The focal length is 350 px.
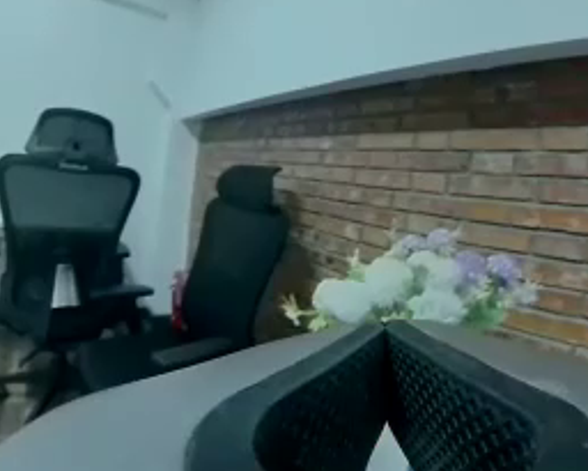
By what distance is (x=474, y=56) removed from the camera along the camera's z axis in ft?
2.007

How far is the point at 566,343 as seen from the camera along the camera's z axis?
1.989ft

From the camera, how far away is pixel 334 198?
3.953 feet

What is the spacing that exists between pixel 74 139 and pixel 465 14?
4.332ft

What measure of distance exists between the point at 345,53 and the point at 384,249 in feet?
1.987

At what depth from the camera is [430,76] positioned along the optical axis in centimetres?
85.1

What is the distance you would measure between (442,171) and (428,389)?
85.7 cm

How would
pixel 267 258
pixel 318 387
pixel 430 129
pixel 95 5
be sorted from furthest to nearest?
pixel 95 5, pixel 267 258, pixel 430 129, pixel 318 387

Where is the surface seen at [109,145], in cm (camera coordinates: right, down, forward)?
(-73.9, -32.0, 132.5)

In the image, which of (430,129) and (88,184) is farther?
(88,184)

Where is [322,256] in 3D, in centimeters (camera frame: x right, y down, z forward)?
(10.0, 7.5, 126.1)

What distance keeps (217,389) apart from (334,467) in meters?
0.042

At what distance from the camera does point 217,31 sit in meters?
1.846

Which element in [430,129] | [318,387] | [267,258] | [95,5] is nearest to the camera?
[318,387]

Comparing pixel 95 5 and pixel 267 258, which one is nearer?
pixel 267 258

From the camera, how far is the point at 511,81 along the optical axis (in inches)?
26.06

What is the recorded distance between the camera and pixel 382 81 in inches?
35.67

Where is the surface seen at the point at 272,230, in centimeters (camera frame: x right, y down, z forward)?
(-7.5, -1.5, 122.9)

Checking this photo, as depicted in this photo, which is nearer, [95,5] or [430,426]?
[430,426]

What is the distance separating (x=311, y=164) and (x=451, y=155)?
606 millimetres

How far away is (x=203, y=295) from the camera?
140.9cm

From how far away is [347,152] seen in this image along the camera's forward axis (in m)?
1.146

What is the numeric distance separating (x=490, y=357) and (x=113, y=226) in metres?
1.513
